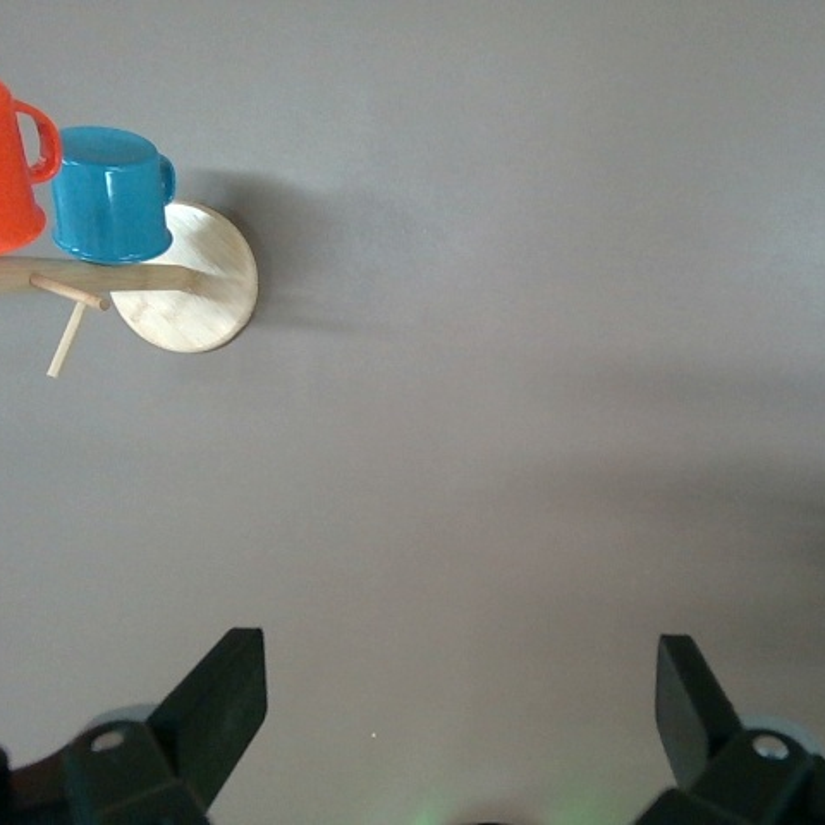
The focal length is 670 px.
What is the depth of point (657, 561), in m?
0.64
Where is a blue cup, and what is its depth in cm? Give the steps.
Position in the image: (114, 184)
Endpoints: (108, 264), (117, 130)
Size in pixels = √((117 - 108)² + (264 - 130)²) = 134 px
Physical size ≈ 8.9 cm
Depth = focal length × physical size / size in pixels = 670 × 8.9 / 134 = 44.5 cm
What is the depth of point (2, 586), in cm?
65.8
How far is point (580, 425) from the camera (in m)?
0.62
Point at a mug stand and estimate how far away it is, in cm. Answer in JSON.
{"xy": [186, 301], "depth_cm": 58.7}
